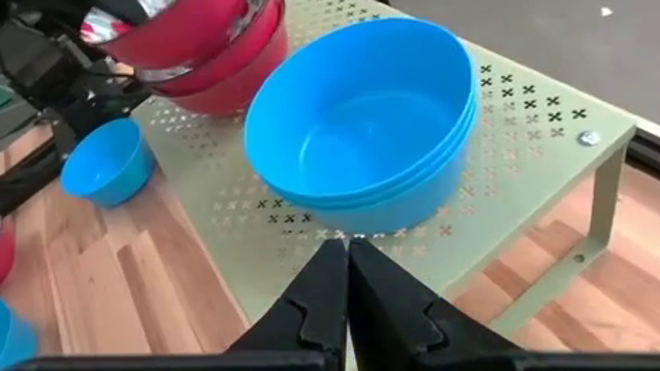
range to the spot at column 137, row 165 ... 54.5cm.
the spot at column 645, row 208 range from camera ... 34.2cm.
direct distance the spot at column 545, row 50–the spot at column 137, row 165 ... 142.3cm.
the spot at column 530, row 220 depth ... 22.8cm.
the spot at column 318, row 316 or the spot at column 50, row 191 nearer camera ... The spot at column 318, row 316.
closer one (the spot at column 655, row 96, the spot at column 545, row 50) ... The spot at column 655, row 96.
